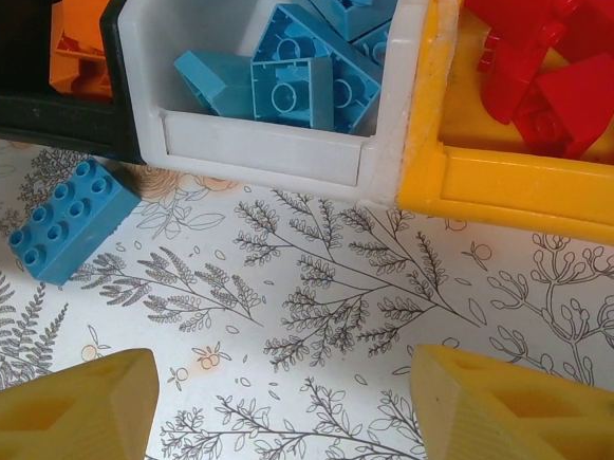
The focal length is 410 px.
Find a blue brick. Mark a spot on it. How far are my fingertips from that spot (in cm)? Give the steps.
Where the fingertips would meet: pixel (284, 366), depth ≈ 9.3 cm
Blue brick: pixel (66, 230), depth ≈ 20.8 cm
Ahead = object depth - fingertip depth = 20.8 - 9.3 = 11.5 cm
Right of the fingertips ≈ -10.9 cm
Down from the fingertips ≈ -2.5 cm
Straight-line distance = sqrt(ahead^2 + right^2 + down^2) = sqrt(11.5^2 + (-10.9)^2 + (-2.5)^2) = 16.0 cm
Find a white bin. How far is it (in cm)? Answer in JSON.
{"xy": [192, 2], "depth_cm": 19.8}
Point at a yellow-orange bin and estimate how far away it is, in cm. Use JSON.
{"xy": [469, 169], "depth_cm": 15.0}
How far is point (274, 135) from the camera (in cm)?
17.3
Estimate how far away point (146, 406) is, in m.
0.088
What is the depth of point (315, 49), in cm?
19.1
